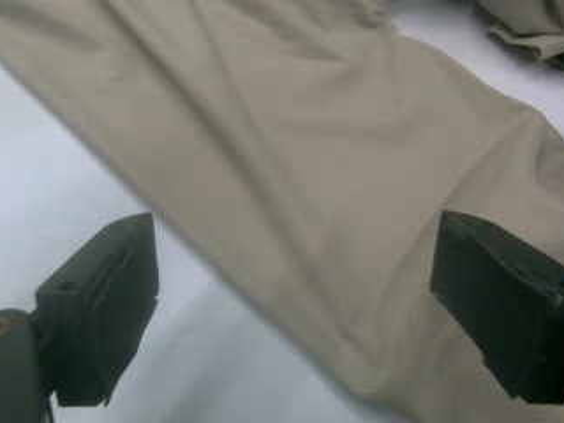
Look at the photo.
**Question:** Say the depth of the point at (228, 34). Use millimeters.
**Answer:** 204 millimeters

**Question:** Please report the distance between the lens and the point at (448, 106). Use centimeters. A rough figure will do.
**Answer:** 19 centimeters

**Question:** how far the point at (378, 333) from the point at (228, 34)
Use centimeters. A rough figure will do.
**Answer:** 17 centimeters

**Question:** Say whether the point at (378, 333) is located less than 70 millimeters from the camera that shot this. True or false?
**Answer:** False

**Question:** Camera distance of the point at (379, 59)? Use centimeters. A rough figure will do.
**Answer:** 21 centimeters

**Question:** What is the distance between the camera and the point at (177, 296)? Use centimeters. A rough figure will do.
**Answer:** 13 centimeters

